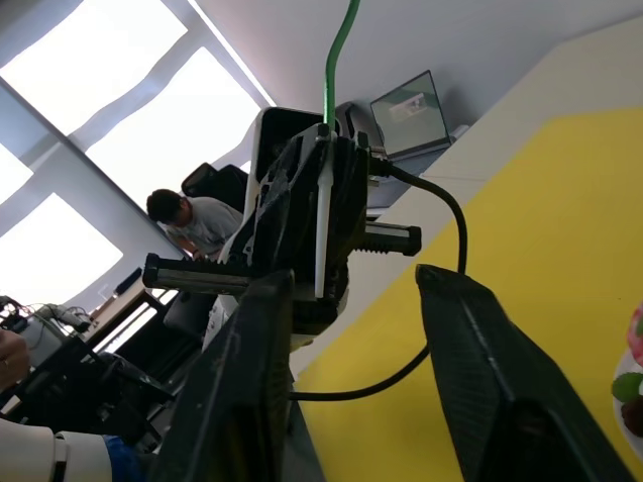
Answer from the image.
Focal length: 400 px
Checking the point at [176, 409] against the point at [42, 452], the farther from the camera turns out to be the point at [42, 452].
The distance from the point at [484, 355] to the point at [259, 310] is 4.0 cm.
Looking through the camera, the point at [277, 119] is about 19.5 cm away.
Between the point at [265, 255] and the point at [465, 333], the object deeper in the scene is the point at [265, 255].
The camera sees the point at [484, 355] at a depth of 6.4 cm.
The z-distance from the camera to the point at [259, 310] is 7.4 cm.
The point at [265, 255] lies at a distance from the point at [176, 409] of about 7.5 cm.
